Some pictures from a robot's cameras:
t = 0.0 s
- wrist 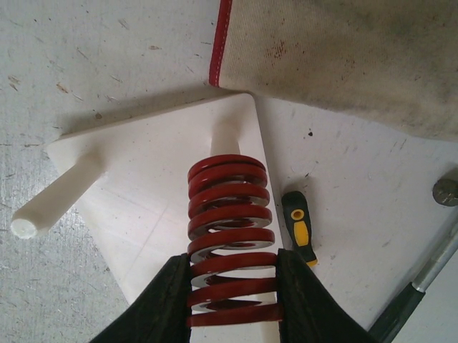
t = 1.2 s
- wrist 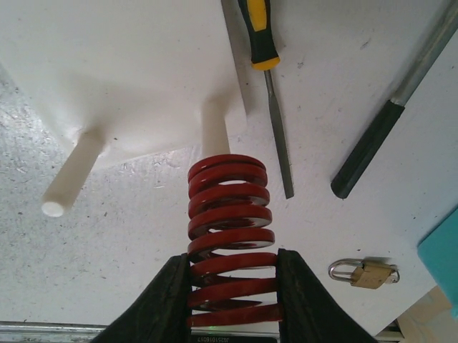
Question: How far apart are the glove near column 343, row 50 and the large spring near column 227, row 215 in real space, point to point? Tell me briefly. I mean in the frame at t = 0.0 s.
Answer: Looks like 4.2 in.

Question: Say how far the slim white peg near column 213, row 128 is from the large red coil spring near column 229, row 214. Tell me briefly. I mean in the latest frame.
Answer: 2.7 in or so.

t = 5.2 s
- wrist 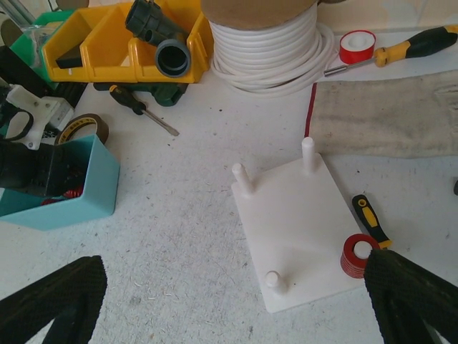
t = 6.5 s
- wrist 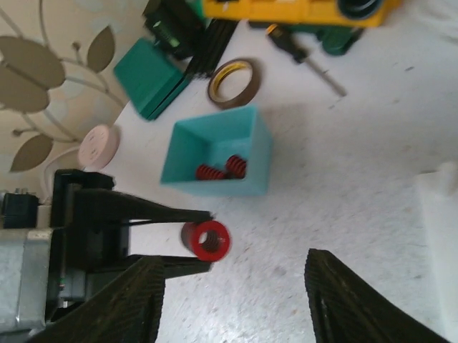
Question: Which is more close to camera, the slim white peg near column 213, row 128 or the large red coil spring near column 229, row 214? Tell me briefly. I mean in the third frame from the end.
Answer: Closer: the large red coil spring

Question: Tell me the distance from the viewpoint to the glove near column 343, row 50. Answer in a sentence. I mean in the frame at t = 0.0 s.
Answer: The glove near column 343, row 50 sits about 5.4 in away.

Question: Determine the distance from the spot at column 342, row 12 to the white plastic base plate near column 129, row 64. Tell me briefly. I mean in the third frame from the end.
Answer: approx 4.9 in

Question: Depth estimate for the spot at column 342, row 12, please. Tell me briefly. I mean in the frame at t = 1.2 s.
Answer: 6.2 in.

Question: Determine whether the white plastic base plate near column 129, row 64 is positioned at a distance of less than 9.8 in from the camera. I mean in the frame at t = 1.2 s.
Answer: Yes.

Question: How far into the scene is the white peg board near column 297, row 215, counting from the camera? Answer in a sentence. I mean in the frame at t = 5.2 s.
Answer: I'd estimate 12.8 in.

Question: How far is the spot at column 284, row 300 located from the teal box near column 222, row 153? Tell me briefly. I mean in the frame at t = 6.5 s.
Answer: Straight line: 9.2 in.

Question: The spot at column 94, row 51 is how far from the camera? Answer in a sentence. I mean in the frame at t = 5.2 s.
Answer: I'd estimate 20.8 in.

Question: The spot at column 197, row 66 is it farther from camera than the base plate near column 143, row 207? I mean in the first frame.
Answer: No.

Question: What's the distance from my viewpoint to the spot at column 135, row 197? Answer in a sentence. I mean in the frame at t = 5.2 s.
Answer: The depth is 16.2 in.

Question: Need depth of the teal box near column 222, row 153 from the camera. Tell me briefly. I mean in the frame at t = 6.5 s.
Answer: Depth: 17.6 in.

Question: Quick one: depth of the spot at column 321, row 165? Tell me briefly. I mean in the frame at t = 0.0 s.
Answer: Approximately 7.1 in.

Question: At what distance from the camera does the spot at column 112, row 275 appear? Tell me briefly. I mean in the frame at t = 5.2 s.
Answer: 14.1 in, roughly.

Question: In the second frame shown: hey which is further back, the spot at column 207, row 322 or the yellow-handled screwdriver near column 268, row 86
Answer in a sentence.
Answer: The farther one is the yellow-handled screwdriver near column 268, row 86.

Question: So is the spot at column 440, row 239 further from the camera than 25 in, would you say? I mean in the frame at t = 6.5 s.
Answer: No.

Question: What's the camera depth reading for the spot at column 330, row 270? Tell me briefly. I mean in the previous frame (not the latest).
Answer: Roughly 11.1 in.

